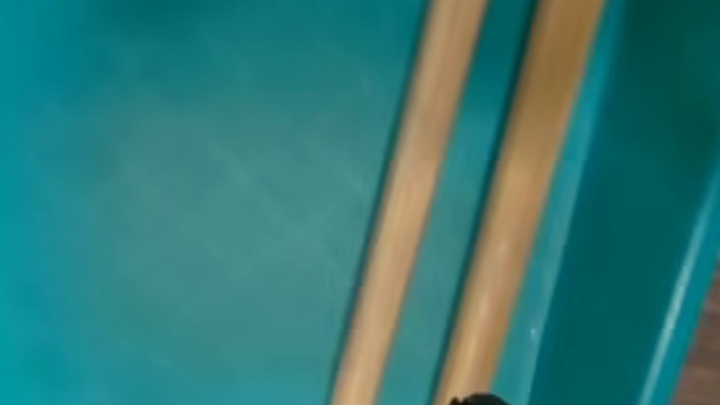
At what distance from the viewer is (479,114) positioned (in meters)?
0.126

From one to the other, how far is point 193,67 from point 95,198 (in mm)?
30

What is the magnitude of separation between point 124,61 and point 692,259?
0.081 metres

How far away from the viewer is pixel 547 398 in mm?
148

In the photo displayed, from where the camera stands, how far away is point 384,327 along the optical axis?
0.146 meters

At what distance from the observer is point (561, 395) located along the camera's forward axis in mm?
145

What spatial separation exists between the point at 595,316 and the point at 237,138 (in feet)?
0.191

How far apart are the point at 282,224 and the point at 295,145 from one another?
0.014m

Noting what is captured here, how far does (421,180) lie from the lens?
0.132 m

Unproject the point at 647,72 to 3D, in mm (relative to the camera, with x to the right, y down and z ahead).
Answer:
(36, -17, 119)

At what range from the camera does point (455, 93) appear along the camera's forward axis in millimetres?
124

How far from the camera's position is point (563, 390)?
0.144 metres

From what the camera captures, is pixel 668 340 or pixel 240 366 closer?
pixel 668 340

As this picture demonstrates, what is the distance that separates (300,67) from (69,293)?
0.198ft

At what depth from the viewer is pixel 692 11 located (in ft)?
0.364

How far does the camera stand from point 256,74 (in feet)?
0.408

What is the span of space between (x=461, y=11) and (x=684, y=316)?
50 millimetres

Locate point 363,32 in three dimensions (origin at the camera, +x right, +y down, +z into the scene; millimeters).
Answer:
(0, -24, 121)

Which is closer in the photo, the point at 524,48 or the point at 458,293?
the point at 524,48

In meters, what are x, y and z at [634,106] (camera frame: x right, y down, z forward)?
(0.035, -0.013, 0.121)
